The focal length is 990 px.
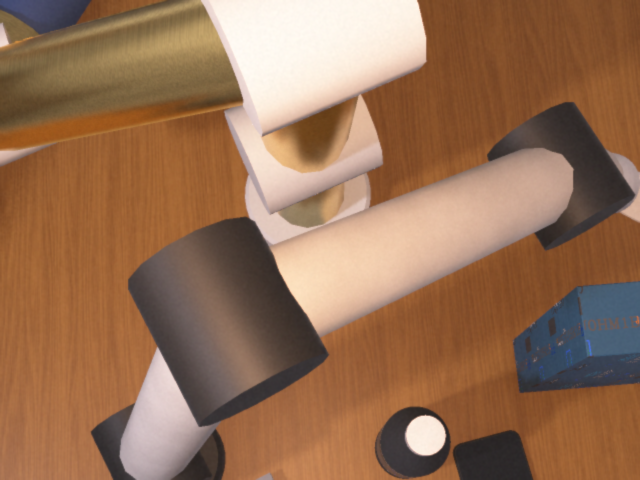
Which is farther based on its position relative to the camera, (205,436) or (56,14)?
(56,14)

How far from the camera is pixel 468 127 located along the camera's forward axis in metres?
1.07

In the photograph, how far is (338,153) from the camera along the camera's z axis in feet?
2.65

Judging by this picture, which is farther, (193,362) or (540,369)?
(540,369)

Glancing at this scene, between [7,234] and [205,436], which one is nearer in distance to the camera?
[205,436]

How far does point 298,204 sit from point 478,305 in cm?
22.9

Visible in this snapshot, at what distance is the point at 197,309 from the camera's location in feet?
1.58

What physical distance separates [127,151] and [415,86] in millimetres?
322

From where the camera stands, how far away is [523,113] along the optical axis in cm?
107.3

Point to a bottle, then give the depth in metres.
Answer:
(413, 443), 0.761 metres

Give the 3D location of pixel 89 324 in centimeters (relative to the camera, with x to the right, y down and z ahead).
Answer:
(-23.9, 8.7, 102.1)

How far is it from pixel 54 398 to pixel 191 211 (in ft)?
0.78

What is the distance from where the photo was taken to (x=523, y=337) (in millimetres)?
956

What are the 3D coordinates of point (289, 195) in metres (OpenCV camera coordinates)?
(-0.026, -0.038, 0.836)

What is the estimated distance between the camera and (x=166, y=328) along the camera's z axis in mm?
493

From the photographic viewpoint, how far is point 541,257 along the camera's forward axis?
3.389ft

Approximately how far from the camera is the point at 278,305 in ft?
1.62

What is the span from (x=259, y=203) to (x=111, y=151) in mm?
181
